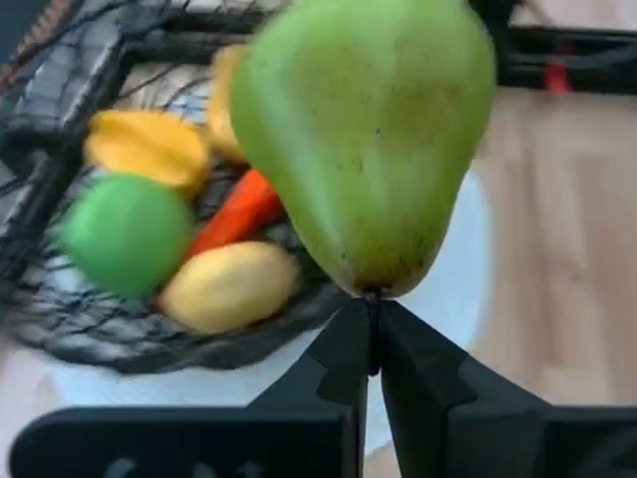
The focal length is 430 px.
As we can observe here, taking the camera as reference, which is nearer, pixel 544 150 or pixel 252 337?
pixel 252 337

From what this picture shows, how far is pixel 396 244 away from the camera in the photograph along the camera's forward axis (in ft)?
0.32

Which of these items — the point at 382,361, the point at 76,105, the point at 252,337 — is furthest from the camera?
the point at 76,105

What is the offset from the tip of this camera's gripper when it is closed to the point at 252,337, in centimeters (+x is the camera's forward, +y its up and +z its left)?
(16.2, -4.2, 5.5)

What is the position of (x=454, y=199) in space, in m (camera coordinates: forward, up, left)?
(0.104, 0.010, -0.033)

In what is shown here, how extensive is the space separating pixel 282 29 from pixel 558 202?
1.093 feet

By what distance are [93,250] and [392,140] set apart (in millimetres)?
219

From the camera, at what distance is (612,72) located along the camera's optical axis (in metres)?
0.39

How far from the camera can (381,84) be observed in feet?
0.30

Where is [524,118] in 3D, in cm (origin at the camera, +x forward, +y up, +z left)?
(39.8, 11.3, -19.5)

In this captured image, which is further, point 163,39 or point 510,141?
point 163,39

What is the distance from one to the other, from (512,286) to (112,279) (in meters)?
0.28

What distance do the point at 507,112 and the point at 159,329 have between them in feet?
1.17

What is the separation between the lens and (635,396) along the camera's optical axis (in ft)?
0.91

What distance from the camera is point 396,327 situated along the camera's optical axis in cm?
8.7

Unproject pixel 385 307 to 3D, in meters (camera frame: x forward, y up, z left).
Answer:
(0.099, -0.016, -0.016)

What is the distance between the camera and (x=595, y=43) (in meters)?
0.41

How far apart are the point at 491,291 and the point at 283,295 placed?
159mm

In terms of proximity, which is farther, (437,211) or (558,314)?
(558,314)

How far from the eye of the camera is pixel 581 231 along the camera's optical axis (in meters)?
0.34

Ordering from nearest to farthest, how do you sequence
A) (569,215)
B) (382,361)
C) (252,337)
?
(382,361)
(252,337)
(569,215)

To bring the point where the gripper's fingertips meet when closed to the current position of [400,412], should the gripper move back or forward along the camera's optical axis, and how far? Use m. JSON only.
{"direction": "back", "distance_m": 0.028}

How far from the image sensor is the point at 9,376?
0.31 m

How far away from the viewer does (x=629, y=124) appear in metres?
0.39

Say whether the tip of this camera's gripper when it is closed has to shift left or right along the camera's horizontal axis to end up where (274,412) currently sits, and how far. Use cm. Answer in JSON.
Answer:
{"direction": "left", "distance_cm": 1.8}

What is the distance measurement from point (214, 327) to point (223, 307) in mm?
15

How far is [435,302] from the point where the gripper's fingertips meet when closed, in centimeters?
22.0
